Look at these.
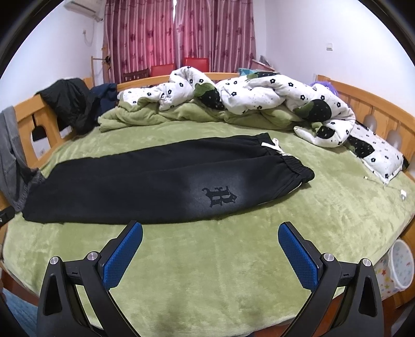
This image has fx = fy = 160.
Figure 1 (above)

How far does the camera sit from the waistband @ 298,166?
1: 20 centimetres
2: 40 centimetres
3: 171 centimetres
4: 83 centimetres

2

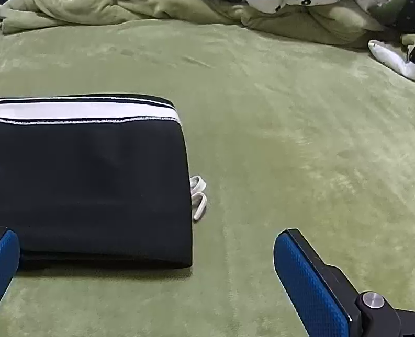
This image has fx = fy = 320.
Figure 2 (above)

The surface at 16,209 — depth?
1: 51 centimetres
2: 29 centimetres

2

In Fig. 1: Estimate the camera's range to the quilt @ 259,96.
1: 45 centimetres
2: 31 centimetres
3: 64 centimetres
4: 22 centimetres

3

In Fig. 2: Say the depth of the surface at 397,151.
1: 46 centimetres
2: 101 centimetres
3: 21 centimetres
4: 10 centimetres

1

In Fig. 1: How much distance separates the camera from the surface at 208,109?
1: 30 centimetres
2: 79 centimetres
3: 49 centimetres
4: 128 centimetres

2

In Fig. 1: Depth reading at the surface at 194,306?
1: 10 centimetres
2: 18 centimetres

2

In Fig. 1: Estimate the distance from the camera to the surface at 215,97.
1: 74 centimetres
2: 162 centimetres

1

